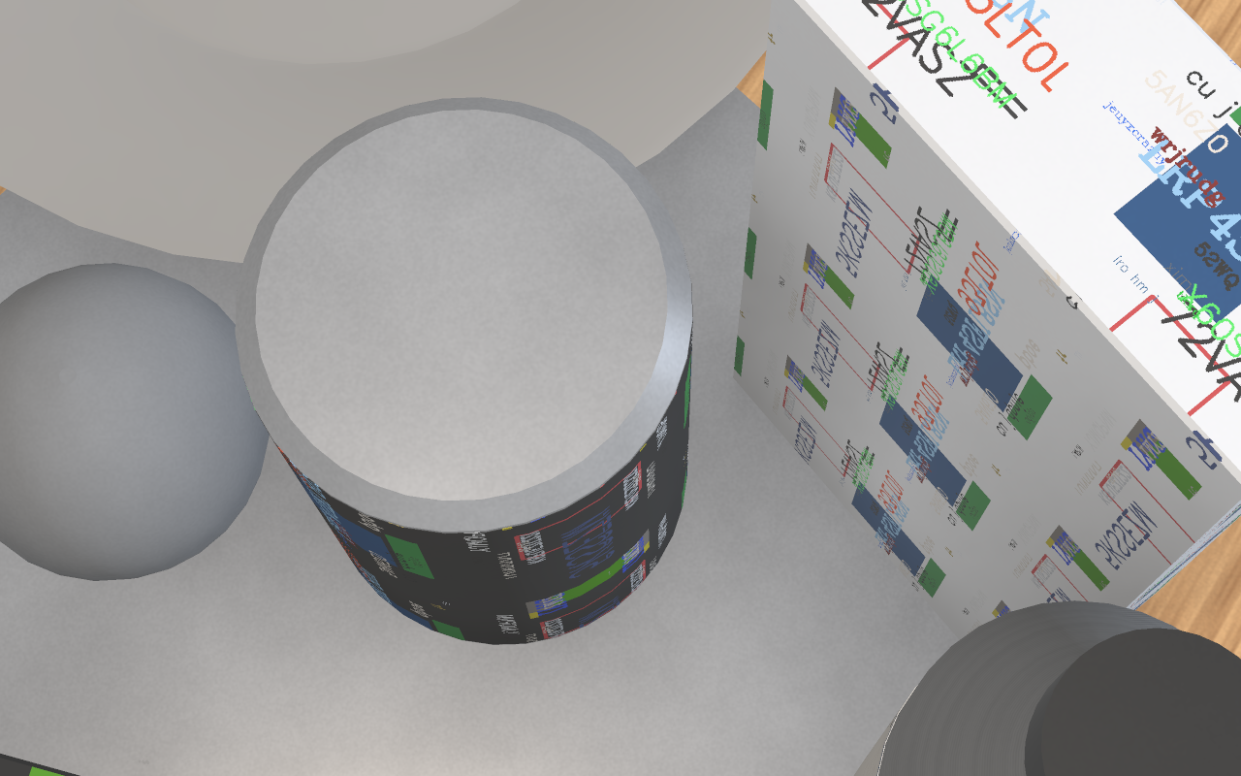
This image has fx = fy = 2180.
Input: how far apart the ball seen at column 120, row 423 and point column 307, row 36
Reply in plain English.
Output: Somewhere around 119 millimetres.
Input: From point column 940, row 397, how far is the can seen at column 477, row 363? Reply in plain English.
Output: Roughly 73 millimetres in a straight line.
Input: what is distance of point column 129, row 47 to the camera
Reply in plain English.
Output: Its depth is about 476 millimetres.
Input: What's the camera depth reading for the ball seen at column 120, row 423? Reply in plain English.
Output: Its depth is about 397 millimetres.
Input: Point column 940, row 397 vs point column 335, row 548, which is nearer the lens? Reply in plain English.
Output: Point column 940, row 397 is in front.
